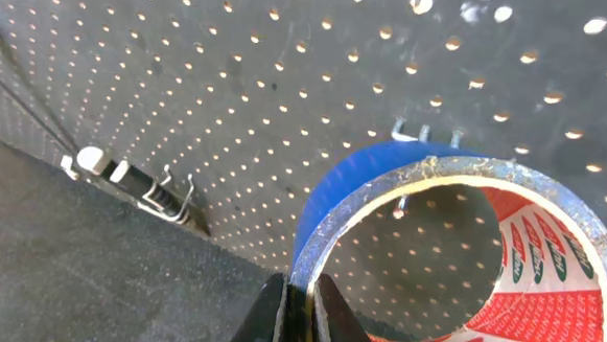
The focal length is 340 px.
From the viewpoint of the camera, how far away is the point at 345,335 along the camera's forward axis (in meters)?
0.066

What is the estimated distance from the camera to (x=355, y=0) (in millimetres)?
136

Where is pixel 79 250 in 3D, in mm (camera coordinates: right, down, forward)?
(-264, 94, 396)

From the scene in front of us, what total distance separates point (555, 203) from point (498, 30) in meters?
0.071

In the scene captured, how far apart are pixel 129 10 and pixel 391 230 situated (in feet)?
0.686

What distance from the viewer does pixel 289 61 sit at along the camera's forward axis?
17.2 centimetres

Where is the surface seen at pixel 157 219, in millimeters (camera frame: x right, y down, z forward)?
(-180, 59, 417)

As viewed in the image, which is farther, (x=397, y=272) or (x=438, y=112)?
(x=397, y=272)

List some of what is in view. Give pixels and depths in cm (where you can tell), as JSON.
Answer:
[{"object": "tape roll", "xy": [331, 208], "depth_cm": 7.9}, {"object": "thin wire hook", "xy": [406, 138]}]

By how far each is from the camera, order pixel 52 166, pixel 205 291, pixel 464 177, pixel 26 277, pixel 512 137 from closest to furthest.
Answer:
pixel 464 177
pixel 512 137
pixel 205 291
pixel 26 277
pixel 52 166

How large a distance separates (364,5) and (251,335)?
125 mm

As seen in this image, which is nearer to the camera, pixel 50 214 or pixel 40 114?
pixel 40 114

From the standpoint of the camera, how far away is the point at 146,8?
0.191 metres

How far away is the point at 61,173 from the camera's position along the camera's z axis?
0.480 metres

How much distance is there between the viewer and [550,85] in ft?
0.407

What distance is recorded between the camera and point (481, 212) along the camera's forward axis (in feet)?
0.586

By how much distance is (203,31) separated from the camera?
0.184m

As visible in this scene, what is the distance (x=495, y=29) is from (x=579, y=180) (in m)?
0.074
